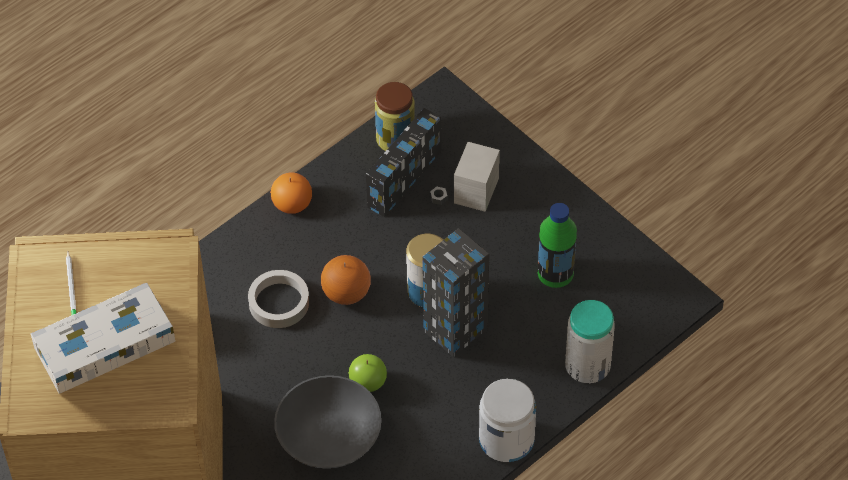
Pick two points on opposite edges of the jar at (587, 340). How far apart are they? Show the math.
Physical size ≈ 6.9 cm
Endpoints: (567, 339), (612, 343)
Size in the image = √((612 − 567)² + (343 − 339)²) = 45 px
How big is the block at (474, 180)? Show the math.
Physical size ≈ 10.3 cm
Endpoints: (468, 206), (484, 146)
Size in the image = √((484 − 468)² + (206 − 146)²) = 62 px
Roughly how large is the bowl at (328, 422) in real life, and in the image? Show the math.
Physical size ≈ 16.4 cm
Endpoints: (274, 422), (380, 422)
Size in the image = 380 − 274 = 106 px
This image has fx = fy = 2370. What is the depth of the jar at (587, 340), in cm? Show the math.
Distance = focal length × physical size / size in the image = 2370 × 6.9 / 45 = 363.4 cm
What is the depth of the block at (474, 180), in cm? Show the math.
Distance = focal length × physical size / size in the image = 2370 × 10.3 / 62 = 393.7 cm
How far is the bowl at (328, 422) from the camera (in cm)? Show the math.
Distance = focal length × physical size / size in the image = 2370 × 16.4 / 106 = 366.7 cm
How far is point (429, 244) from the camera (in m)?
3.752
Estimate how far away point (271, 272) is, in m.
3.843
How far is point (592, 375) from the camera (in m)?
3.718
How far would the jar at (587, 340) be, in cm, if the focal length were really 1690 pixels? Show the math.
Distance = focal length × physical size / size in the image = 1690 × 6.9 / 45 = 259.1 cm
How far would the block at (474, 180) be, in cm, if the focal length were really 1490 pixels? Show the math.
Distance = focal length × physical size / size in the image = 1490 × 10.3 / 62 = 247.5 cm
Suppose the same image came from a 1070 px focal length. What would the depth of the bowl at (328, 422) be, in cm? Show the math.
Distance = focal length × physical size / size in the image = 1070 × 16.4 / 106 = 165.5 cm
